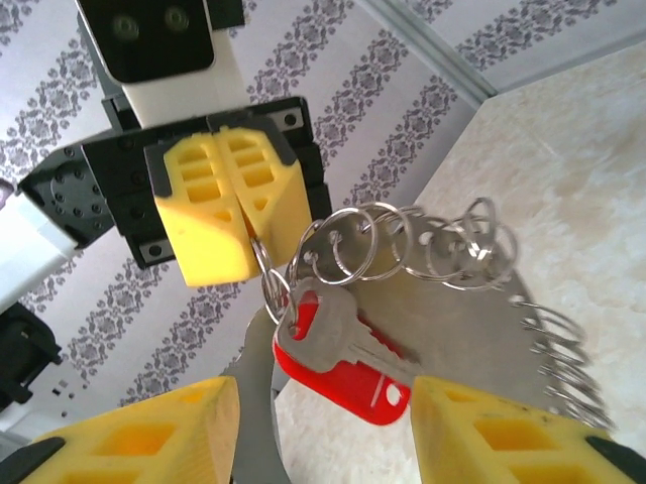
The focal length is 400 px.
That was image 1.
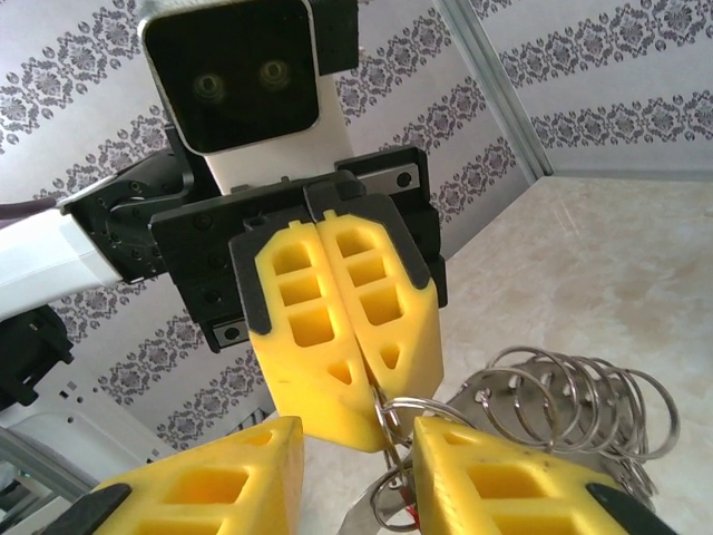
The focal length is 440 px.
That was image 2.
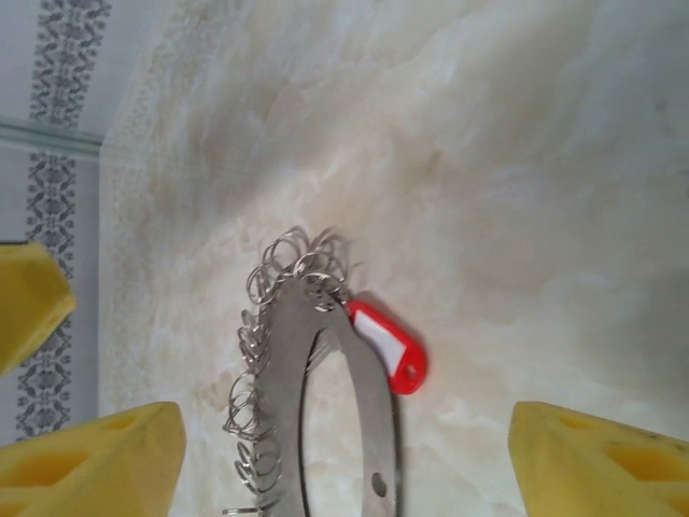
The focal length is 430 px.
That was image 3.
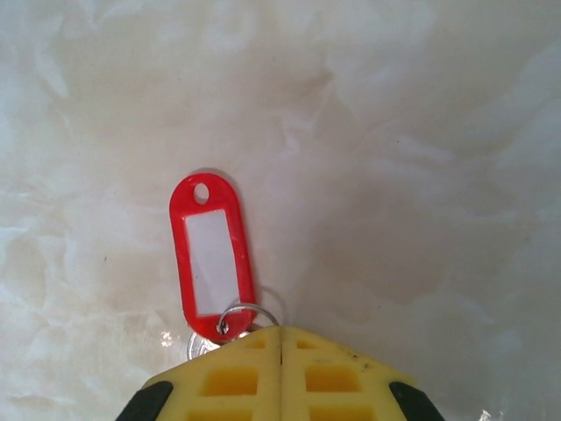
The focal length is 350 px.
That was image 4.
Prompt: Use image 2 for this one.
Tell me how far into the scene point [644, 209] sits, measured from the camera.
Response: 60.4 cm

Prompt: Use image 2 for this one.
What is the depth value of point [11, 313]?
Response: 31.2 cm

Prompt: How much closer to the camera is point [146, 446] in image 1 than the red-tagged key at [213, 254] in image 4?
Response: 3.1 cm

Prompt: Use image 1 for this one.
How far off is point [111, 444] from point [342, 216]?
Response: 10.2 cm

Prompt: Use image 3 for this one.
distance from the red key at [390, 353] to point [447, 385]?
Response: 2.7 cm

